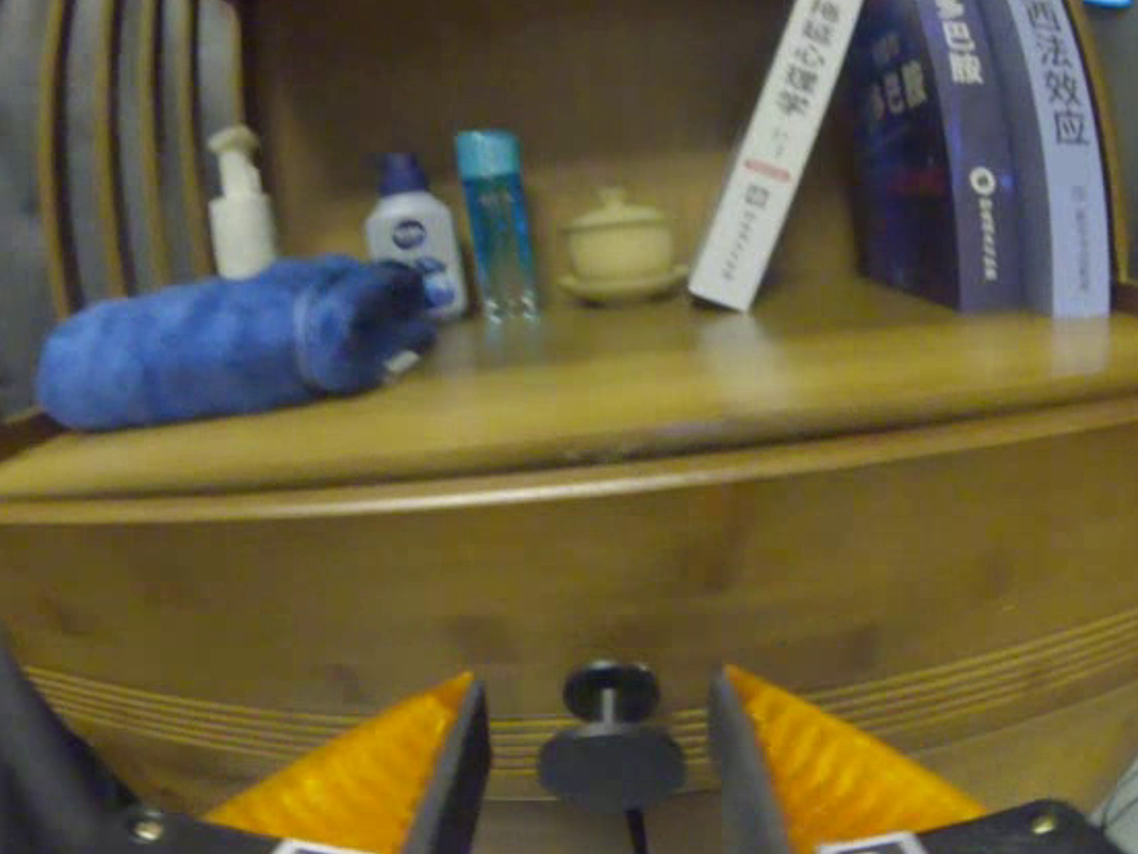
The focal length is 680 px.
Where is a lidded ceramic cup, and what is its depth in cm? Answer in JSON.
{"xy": [621, 244], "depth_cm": 38.8}
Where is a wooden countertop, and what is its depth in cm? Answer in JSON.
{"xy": [714, 390], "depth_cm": 20.2}
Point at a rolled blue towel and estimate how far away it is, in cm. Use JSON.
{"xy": [227, 343], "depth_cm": 22.8}
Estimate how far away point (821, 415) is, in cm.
17.4
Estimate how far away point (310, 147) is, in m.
0.457
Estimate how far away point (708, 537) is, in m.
0.167
